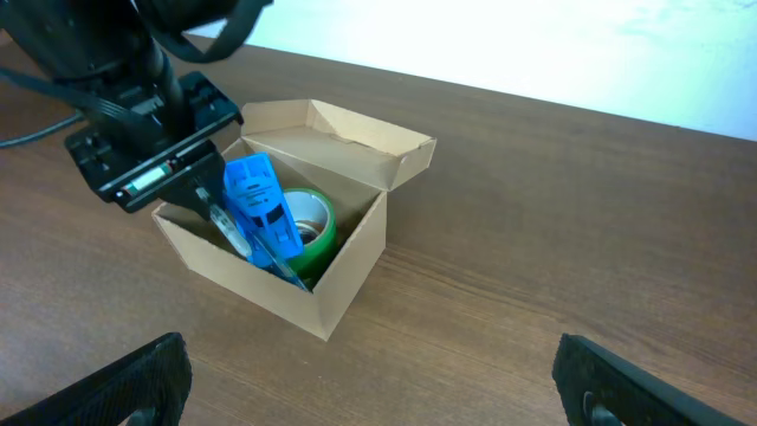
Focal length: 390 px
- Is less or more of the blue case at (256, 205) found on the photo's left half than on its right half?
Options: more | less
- more
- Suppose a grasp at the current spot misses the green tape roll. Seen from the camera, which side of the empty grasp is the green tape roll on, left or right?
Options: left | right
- left
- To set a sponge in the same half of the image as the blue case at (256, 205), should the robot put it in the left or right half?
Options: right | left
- left
